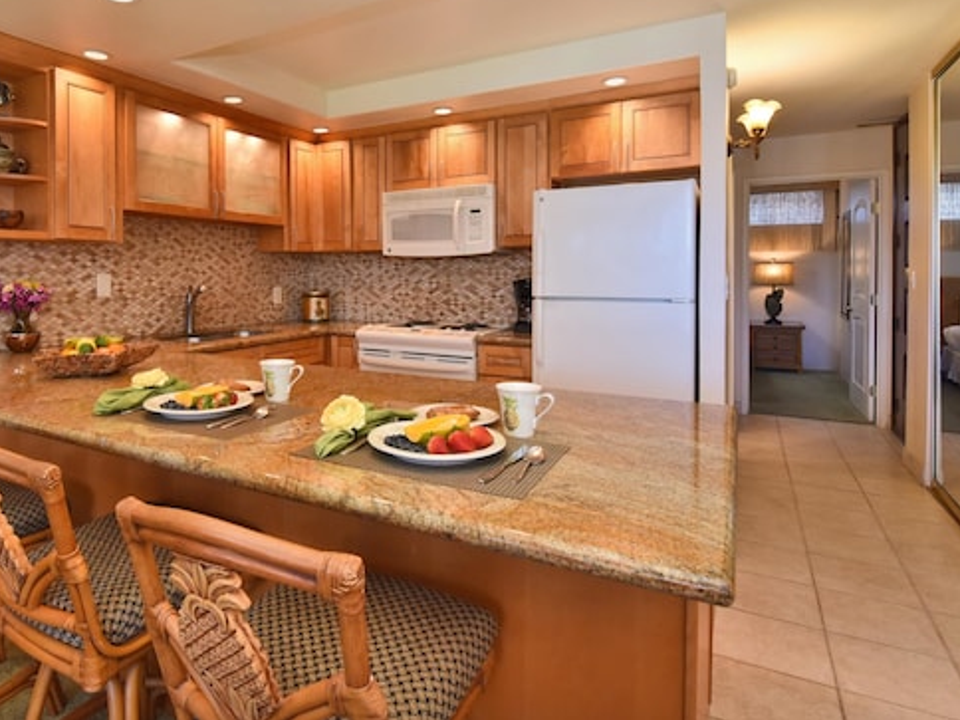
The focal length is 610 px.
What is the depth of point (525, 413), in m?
1.24
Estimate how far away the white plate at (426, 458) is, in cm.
109.2
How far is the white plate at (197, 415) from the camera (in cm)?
143.2
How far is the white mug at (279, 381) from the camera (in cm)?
159.1
